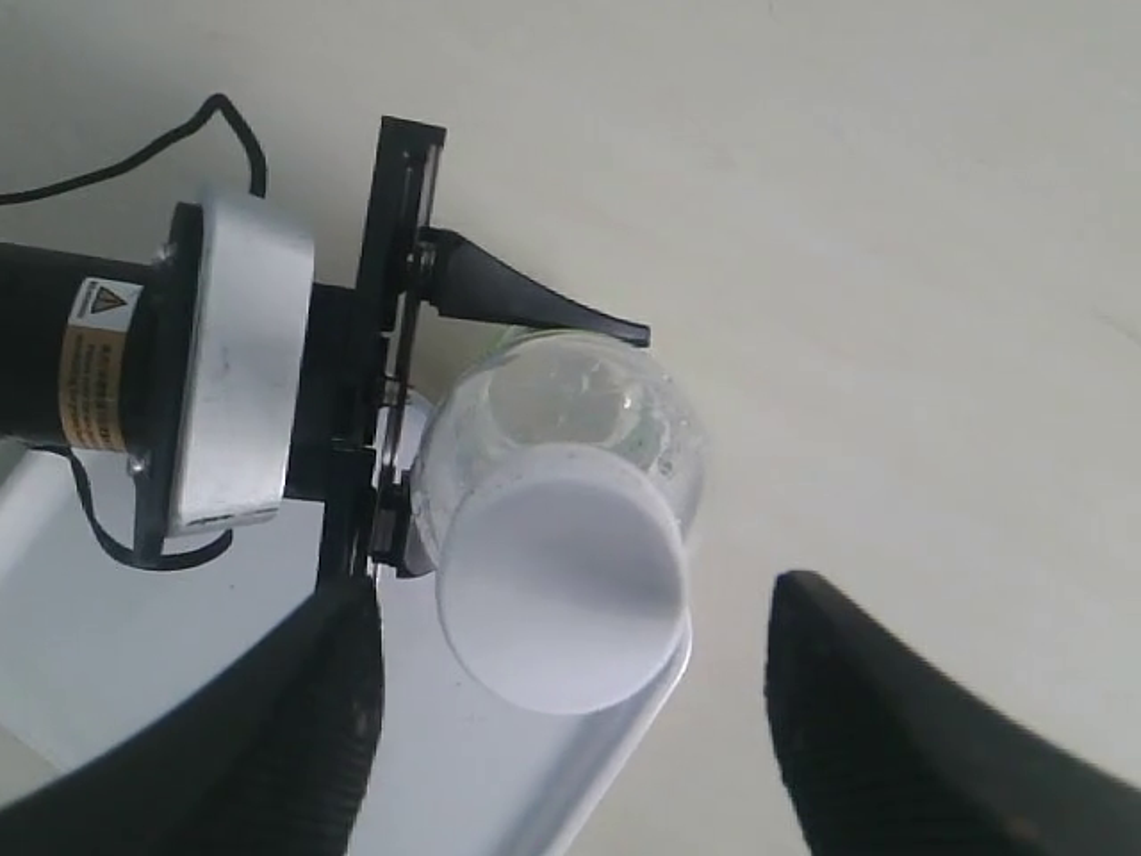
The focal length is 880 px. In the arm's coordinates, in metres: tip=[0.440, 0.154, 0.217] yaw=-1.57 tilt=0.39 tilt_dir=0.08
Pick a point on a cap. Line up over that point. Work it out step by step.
Cap: at (562, 598)
Going straight down, the gripper lands at: (579, 619)
Gap right in the picture ≈ -0.003 m
Gap up in the picture ≈ 0.003 m
Picture right, in the arm's axes = (cos(yaw), sin(yaw)) = (cos(-1.57), sin(-1.57)) = (0.001, -1.000)
Picture up, in the arm's axes = (-sin(yaw), cos(yaw)) = (1.000, 0.001)
Move = gap right * picture right + gap up * picture up = -0.003 * (0.001, -1.000) + 0.003 * (1.000, 0.001) = (0.003, 0.003) m
Goal = tip + move = (0.440, 0.154) + (0.003, 0.003) = (0.443, 0.157) m
Distance to move = sqrt(0.003^2 + 0.003^2) = 0.004 m
Already lined up (within 0.02 m)? 0.004 < 0.02, so yes
